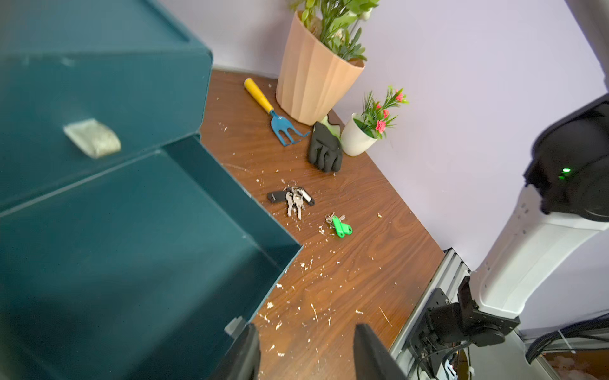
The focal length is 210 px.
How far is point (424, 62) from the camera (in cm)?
56.6
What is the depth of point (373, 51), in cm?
63.1
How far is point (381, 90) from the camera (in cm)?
64.9
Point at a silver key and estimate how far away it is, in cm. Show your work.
Location: (288, 194)
Opposite edges: (289, 191), (291, 214)
Size in pixels = √((291 - 289)² + (214 - 191)²) = 23 px
True size ≈ 4.6 cm
Distance = focal length · true size / size in pixels = 210 · 4.6 / 23 = 42.0 cm
